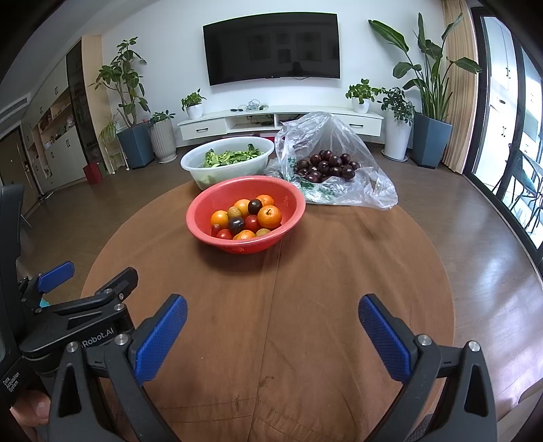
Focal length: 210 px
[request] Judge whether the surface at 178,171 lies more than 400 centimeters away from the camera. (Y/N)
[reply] N
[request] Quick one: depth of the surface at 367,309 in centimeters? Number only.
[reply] 10
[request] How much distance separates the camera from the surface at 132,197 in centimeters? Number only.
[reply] 157
